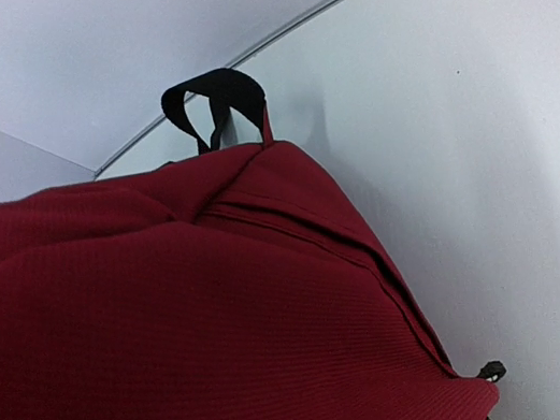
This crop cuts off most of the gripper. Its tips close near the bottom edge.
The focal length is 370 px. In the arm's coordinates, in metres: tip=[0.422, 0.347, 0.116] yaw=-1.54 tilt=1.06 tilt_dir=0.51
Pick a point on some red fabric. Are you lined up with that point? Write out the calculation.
Red fabric: pixel (201, 315)
Spot straight below the gripper: (298, 403)
Gap right in the image ≈ -0.006 m
Gap up in the image ≈ 0.022 m
Image right, in the arm's axes = (cos(yaw), sin(yaw)) = (cos(-1.54), sin(-1.54)) = (0.031, -1.000)
Image up, in the arm's axes = (-sin(yaw), cos(yaw)) = (1.000, 0.031)
Move = gap right × image right + gap up × image up = -0.006 × (0.031, -1.000) + 0.022 × (1.000, 0.031) = (0.022, 0.007) m
Goal = tip + move = (0.422, 0.347) + (0.022, 0.007) = (0.444, 0.354) m
Length of the move = √(0.022² + 0.007²) = 0.023 m
Lined up (within 0.02 m)? 0.023 ≥ 0.02, so no
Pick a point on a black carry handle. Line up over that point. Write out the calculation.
Black carry handle: pixel (229, 89)
Spot straight below the gripper: (298, 403)
Gap right in the image ≈ -0.059 m
Gap up in the image ≈ 0.160 m
Image right, in the arm's axes = (cos(yaw), sin(yaw)) = (cos(-1.54), sin(-1.54)) = (0.031, -1.000)
Image up, in the arm's axes = (-sin(yaw), cos(yaw)) = (1.000, 0.031)
Move = gap right × image right + gap up × image up = -0.059 × (0.031, -1.000) + 0.160 × (1.000, 0.031) = (0.158, 0.064) m
Goal = tip + move = (0.422, 0.347) + (0.158, 0.064) = (0.580, 0.411) m
Length of the move = √(0.158² + 0.064²) = 0.170 m
Lined up already (within 0.02 m)? 0.170 ≥ 0.02, so no
